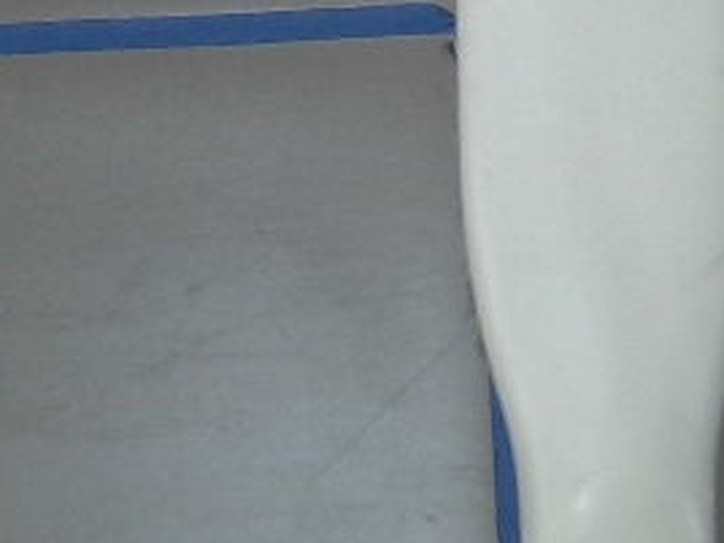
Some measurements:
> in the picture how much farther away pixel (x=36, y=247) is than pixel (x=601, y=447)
294 millimetres
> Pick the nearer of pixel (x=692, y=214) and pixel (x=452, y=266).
pixel (x=692, y=214)
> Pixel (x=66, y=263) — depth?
432 millimetres
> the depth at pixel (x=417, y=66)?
409 millimetres
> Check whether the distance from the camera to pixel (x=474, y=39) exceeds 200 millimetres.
no
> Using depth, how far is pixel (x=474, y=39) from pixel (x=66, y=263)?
302 millimetres
